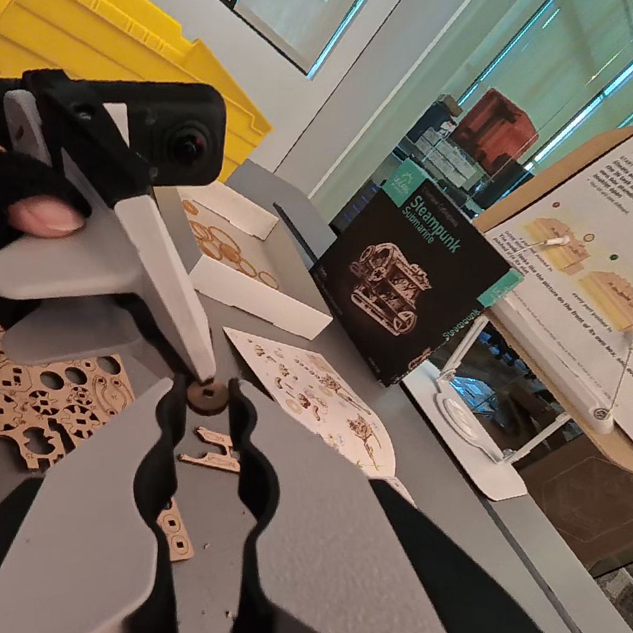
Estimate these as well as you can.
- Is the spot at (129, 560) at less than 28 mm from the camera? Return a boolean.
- false
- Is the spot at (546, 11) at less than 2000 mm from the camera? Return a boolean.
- false
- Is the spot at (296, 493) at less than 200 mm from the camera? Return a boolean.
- true
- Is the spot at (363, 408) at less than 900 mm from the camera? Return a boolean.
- true
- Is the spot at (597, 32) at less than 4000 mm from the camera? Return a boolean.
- false
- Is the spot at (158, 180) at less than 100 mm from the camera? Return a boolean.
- false
